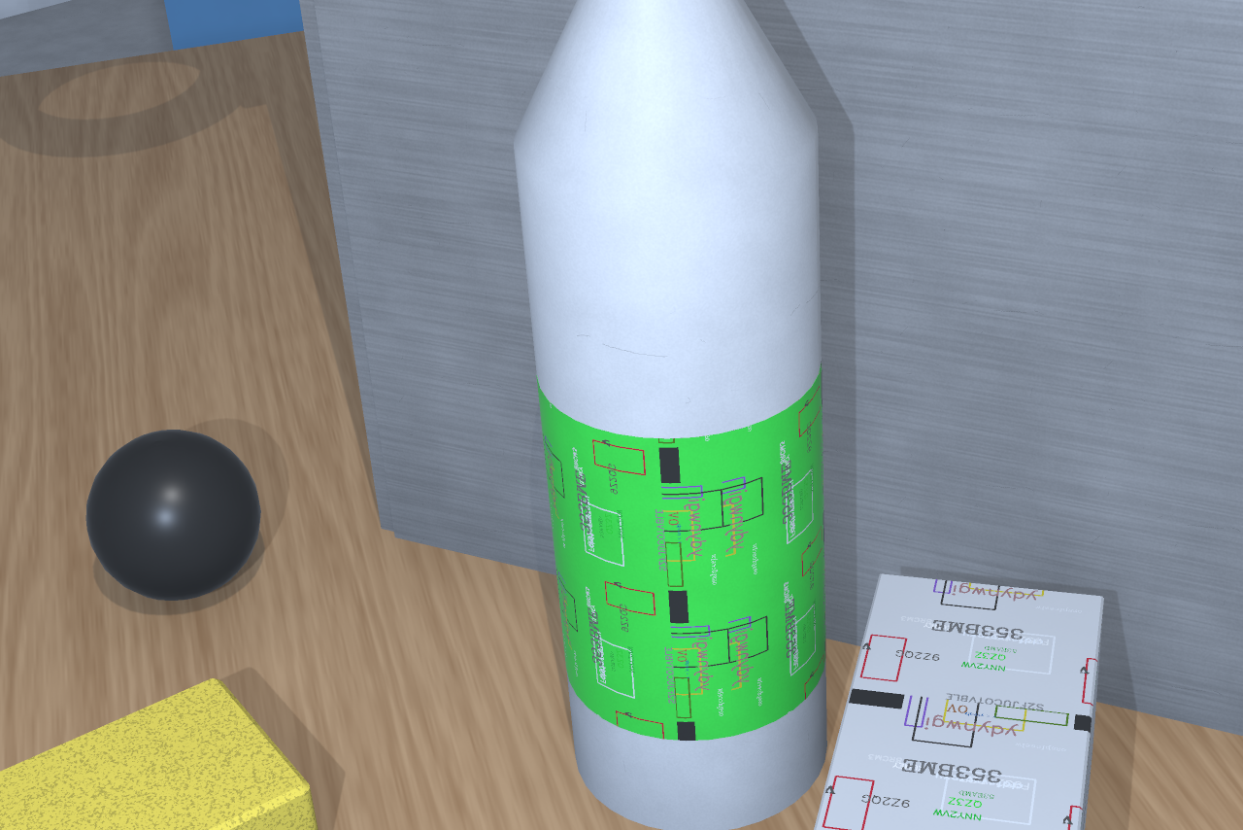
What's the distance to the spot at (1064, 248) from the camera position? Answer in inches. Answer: approximately 24.8 inches
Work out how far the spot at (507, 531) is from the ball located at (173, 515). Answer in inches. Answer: approximately 5.1 inches
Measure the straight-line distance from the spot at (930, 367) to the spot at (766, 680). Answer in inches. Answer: approximately 4.7 inches
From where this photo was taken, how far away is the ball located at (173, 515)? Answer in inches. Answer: approximately 29.9 inches
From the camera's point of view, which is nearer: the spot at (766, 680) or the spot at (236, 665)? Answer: the spot at (766, 680)
